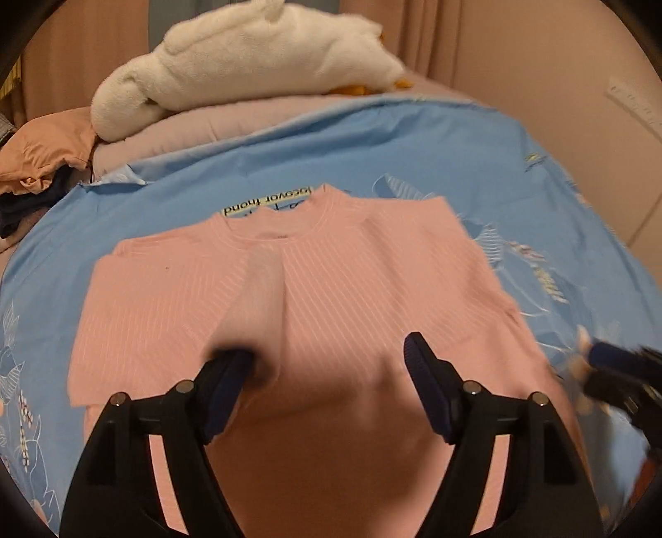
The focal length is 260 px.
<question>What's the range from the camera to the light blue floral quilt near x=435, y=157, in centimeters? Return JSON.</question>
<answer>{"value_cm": 33.2}</answer>
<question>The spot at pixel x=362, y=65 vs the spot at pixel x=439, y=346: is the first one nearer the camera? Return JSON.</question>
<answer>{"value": false}</answer>
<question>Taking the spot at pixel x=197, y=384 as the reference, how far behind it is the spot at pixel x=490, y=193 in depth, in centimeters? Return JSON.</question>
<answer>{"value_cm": 22.8}</answer>
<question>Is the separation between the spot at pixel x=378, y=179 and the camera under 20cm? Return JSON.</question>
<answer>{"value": false}</answer>
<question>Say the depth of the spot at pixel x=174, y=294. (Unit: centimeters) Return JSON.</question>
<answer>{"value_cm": 16.7}</answer>
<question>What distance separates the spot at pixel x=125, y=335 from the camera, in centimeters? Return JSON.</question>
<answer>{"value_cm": 13.9}</answer>
